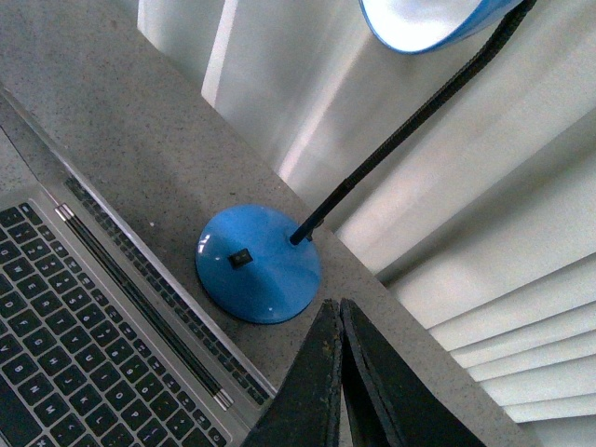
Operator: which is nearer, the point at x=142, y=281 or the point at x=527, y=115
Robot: The point at x=527, y=115.
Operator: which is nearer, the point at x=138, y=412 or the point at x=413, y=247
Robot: The point at x=138, y=412.
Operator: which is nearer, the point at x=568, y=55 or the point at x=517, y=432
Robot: The point at x=568, y=55.
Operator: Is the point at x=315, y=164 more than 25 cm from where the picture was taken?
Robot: Yes.
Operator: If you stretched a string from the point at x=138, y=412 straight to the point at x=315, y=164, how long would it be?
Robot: Approx. 31.8 cm.
